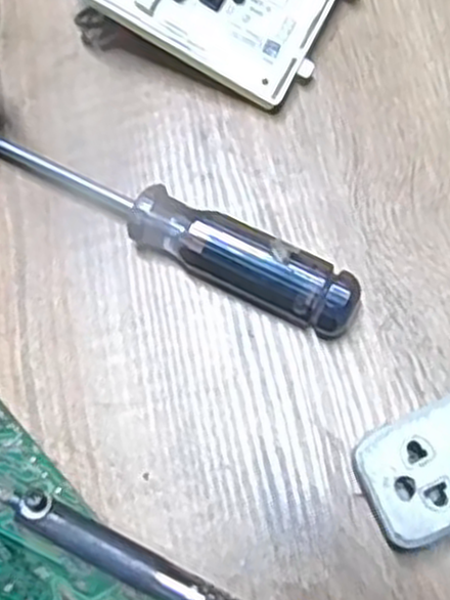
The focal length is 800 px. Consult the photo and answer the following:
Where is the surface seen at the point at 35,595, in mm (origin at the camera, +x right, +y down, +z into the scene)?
(-57, 87, 261)

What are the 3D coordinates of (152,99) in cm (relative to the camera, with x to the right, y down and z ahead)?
(-3.5, -9.7, 38.2)

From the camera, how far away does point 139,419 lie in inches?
13.72

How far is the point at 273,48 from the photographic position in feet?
1.208

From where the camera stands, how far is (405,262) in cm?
35.3

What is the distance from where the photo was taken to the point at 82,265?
36.8 centimetres

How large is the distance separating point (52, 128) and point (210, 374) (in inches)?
5.55

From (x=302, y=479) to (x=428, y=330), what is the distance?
81mm

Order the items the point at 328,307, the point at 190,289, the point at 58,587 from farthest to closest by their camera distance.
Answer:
the point at 190,289 > the point at 328,307 > the point at 58,587

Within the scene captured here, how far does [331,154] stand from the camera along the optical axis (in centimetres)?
36.7

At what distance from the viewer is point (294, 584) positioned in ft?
1.073

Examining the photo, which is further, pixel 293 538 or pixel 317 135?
pixel 317 135

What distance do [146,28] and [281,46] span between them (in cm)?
6.4

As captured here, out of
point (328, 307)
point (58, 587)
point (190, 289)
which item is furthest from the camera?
point (190, 289)

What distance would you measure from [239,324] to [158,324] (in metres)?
0.036

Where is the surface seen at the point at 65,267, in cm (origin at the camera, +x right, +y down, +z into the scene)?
(-7.2, -1.6, 36.8)

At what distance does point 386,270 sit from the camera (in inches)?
13.87

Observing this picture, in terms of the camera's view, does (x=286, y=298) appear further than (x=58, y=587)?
Yes

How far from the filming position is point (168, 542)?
0.335 m

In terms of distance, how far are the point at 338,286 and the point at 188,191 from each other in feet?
0.289

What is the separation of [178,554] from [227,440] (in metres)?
0.046

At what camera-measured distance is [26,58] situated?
0.396 metres

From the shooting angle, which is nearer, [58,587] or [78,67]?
[58,587]
